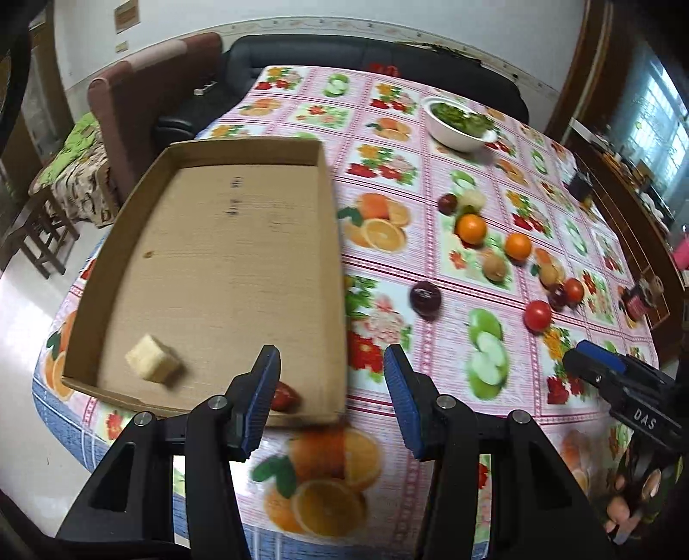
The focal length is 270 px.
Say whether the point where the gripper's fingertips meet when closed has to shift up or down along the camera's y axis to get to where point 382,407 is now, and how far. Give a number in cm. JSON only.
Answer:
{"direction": "down", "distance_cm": 5.4}

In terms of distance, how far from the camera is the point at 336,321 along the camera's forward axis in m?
0.172

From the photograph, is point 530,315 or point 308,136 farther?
point 308,136

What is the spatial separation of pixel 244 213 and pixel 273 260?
7.0 cm

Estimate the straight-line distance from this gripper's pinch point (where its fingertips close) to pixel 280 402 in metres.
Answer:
0.056

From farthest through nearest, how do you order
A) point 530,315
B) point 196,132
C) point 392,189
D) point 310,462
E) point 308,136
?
1. point 196,132
2. point 308,136
3. point 392,189
4. point 530,315
5. point 310,462

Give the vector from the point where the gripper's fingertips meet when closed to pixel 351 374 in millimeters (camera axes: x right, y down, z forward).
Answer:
(15, 32, 55)

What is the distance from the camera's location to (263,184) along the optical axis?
28.6cm

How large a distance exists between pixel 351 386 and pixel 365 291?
0.082 m

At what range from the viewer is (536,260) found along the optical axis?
0.274 meters

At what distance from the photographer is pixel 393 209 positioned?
290 mm

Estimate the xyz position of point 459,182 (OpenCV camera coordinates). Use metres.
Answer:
(0.188, -0.147, 0.339)

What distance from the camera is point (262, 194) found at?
27.5cm

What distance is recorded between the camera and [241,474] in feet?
0.431

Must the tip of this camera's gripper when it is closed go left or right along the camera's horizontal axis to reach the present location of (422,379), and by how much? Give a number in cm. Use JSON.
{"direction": "right", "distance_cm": 3.4}

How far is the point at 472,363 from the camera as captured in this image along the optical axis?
195 millimetres

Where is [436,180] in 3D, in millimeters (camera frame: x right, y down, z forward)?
(149, -144, 335)

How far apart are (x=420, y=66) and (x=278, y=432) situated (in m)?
1.631

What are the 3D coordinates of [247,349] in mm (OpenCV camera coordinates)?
(-61, 49, 182)

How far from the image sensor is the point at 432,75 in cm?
104.7

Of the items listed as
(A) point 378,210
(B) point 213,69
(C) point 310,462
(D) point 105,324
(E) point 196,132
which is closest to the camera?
(C) point 310,462

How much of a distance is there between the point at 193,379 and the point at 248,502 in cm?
9.5

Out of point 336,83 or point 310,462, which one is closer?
point 310,462

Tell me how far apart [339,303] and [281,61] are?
1592 millimetres

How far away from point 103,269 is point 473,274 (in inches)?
14.12

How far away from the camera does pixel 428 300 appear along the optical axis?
0.204 meters

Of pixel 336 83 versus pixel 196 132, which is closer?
pixel 336 83
